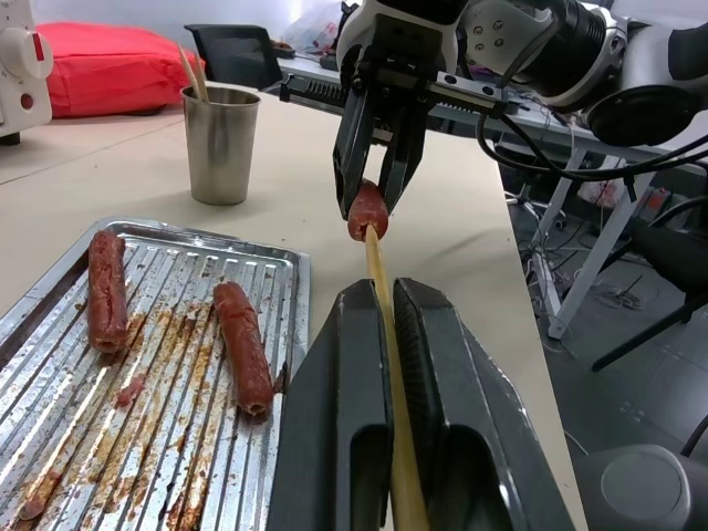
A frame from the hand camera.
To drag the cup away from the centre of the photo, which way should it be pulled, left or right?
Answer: left
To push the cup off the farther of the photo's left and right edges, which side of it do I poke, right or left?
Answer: left
